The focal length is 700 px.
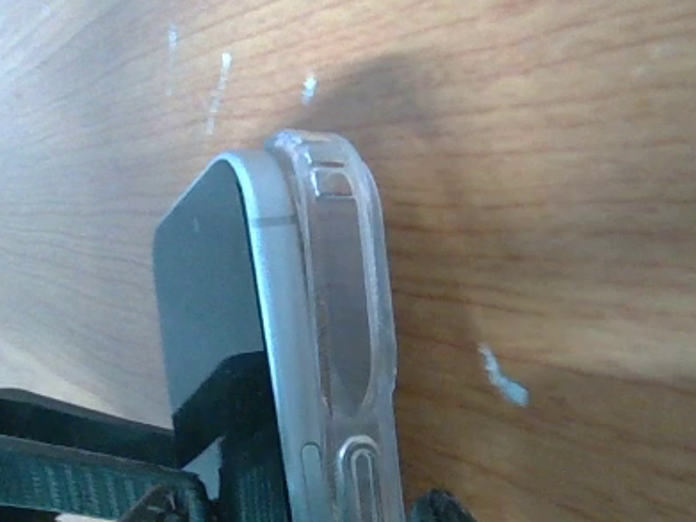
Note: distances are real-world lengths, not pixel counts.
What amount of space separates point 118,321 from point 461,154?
0.524ft

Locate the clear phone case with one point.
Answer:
(349, 300)

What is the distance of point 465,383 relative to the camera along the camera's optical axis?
0.362ft

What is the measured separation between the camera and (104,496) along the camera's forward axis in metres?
0.123

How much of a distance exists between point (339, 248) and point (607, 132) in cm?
3.8

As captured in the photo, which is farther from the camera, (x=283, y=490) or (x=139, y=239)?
(x=139, y=239)

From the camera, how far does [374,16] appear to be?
4.82 inches

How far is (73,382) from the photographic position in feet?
0.910

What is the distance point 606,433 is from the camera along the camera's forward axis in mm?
92

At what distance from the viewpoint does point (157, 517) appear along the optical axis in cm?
7.8

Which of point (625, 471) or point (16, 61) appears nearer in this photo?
point (625, 471)

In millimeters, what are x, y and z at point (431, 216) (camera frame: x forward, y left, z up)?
(114, -13, 7)

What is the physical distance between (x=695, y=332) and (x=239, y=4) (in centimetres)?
11.9

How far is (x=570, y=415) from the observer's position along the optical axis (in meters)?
0.096

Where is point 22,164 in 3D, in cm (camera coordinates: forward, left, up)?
(32.7, 15.8, 4.7)

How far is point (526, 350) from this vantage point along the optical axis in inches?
3.97

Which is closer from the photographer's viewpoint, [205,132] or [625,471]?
[625,471]

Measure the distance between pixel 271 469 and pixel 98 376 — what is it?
0.573ft
